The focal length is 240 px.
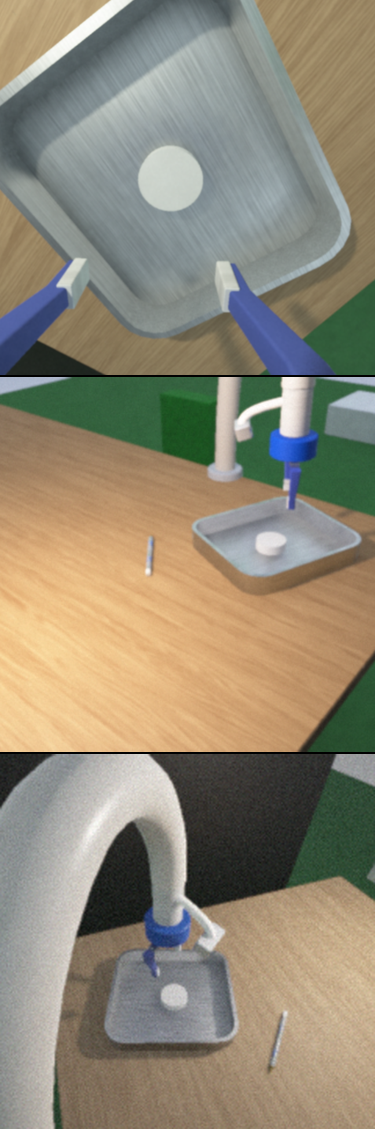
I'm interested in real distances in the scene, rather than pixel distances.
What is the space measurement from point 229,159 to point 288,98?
7.1 cm

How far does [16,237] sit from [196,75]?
24.6 centimetres

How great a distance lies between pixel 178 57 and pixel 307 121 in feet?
0.38

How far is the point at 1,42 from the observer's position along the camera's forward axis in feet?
0.62

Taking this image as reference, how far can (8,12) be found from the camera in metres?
0.18

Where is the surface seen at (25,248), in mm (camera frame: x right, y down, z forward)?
(-178, 67, 248)

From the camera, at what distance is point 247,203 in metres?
0.24

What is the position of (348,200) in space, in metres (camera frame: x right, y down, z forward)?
(0.161, 0.013, 0.250)

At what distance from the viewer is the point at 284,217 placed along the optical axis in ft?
0.82

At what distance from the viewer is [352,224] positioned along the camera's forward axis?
258 millimetres

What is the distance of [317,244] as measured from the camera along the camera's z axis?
9.24 inches

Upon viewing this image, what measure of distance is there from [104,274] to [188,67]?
0.21m

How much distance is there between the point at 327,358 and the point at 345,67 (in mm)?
1718

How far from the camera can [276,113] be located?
0.688 ft

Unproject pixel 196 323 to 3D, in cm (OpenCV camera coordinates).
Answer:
(0.8, 13.7, 23.9)

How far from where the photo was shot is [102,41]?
179 mm

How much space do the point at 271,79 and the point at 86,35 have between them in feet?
0.45

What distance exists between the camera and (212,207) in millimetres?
241
